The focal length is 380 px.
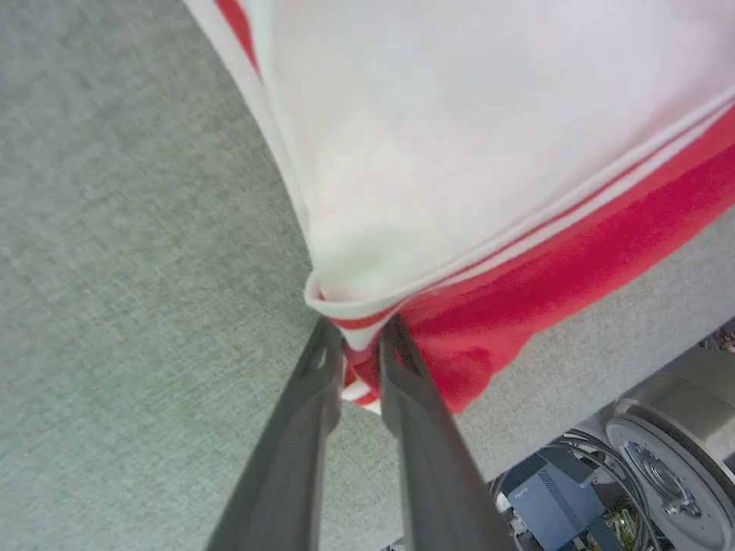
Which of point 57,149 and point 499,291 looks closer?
point 57,149

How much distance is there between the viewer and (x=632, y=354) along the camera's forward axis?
13.9 cm

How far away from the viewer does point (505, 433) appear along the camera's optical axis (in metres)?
0.144

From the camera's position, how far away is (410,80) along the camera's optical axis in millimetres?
81

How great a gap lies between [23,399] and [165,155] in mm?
76

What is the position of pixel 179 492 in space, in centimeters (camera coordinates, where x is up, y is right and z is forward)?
(-6.7, -5.8, 11.7)

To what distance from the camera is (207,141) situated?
80 millimetres

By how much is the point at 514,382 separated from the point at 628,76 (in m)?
0.101

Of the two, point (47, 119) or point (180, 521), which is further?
point (180, 521)

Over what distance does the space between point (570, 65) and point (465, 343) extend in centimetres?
7.8

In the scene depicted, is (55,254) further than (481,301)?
No

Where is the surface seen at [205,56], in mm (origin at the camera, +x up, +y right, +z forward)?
(45, -33, 75)

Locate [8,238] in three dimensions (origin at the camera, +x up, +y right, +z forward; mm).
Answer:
(8, -80, 81)

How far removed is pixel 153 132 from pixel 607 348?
156mm

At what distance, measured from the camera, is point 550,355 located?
0.133 meters

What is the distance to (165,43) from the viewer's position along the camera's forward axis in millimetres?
73

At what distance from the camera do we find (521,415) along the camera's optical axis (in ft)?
0.466

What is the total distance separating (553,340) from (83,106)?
0.147m

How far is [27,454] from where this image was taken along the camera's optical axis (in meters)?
0.102

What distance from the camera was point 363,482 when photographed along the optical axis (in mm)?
135
